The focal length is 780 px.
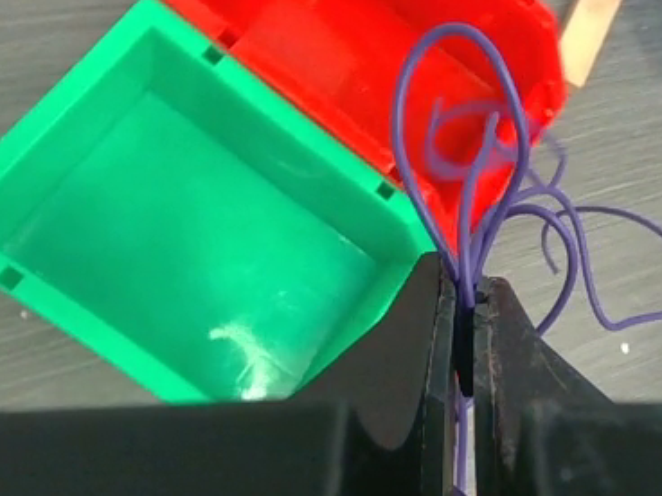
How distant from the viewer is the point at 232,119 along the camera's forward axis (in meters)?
0.36

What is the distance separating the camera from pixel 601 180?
44.3cm

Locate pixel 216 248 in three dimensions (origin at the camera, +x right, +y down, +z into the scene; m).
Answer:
(-0.052, 0.000, 0.390)

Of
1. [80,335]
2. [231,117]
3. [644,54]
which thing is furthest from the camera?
[644,54]

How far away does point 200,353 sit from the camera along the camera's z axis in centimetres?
38.2

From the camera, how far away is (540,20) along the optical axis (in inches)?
14.18

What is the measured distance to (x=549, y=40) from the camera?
367 mm

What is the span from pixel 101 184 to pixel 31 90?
0.177 feet

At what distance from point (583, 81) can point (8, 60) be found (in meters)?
0.30

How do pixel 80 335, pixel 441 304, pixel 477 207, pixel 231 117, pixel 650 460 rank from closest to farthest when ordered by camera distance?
pixel 650 460 → pixel 441 304 → pixel 80 335 → pixel 231 117 → pixel 477 207

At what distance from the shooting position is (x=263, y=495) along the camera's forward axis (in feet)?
0.13

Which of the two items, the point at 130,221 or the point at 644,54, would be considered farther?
the point at 644,54

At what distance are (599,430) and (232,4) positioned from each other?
397mm

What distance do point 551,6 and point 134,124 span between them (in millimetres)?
250

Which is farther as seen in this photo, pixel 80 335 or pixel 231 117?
pixel 231 117

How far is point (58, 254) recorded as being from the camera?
0.37 metres

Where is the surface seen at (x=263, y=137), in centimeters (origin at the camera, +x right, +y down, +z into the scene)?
(-2.8, -4.9, 35.2)

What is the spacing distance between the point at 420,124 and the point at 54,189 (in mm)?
179

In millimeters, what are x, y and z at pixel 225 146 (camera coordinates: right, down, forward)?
(-50, -50, 395)

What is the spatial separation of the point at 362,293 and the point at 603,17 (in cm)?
22.4

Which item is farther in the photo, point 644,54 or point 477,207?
point 644,54

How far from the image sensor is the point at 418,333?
0.10 meters

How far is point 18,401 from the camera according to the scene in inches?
14.46
